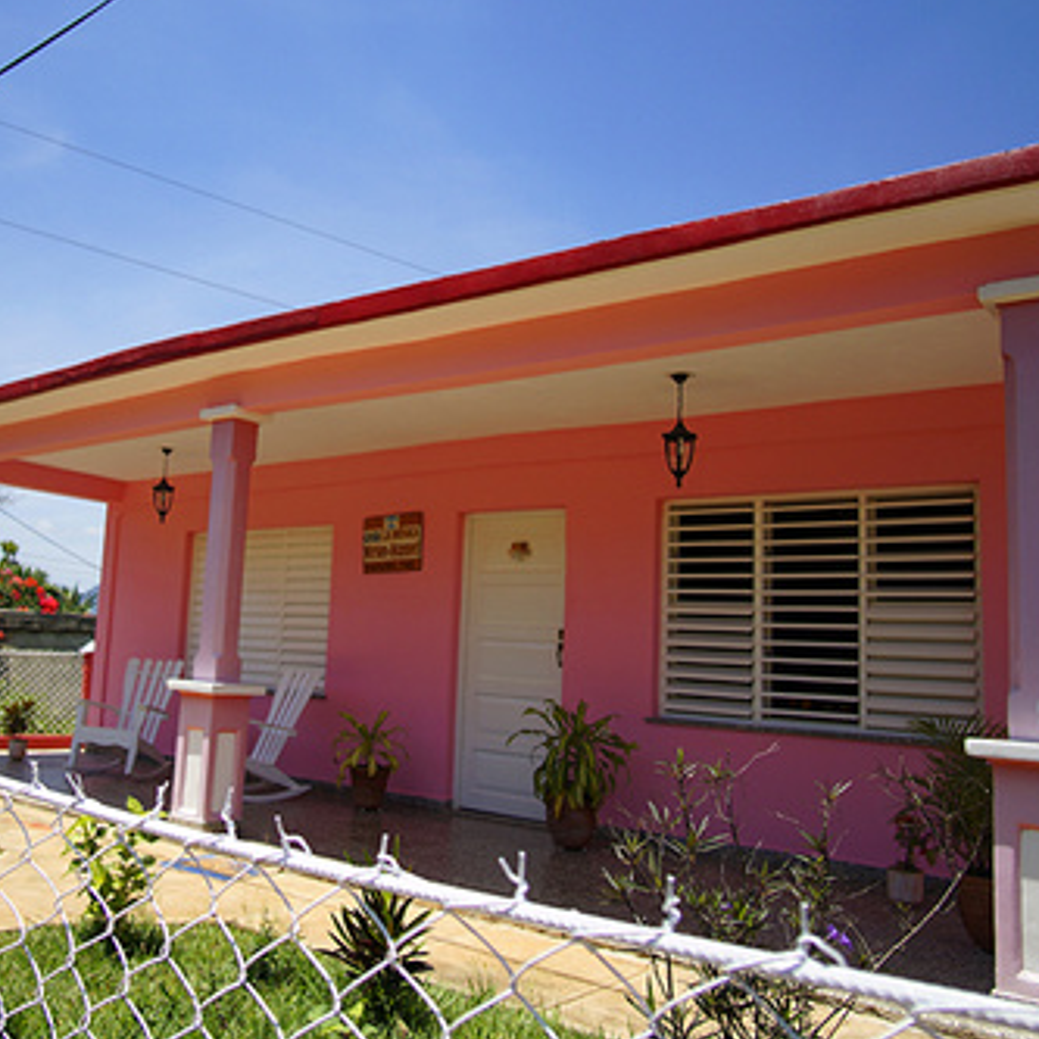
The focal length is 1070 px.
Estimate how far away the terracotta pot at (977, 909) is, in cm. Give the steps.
Edge pixels: (980, 872), (981, 952)
True size ≈ 32.9 cm
Size in the image = √((981 − 980)² + (952 − 872)²) = 80 px
Distance from the camera = focal length × true size ÷ size in the image = 1070 × 32.9 ÷ 80 = 440.0 cm
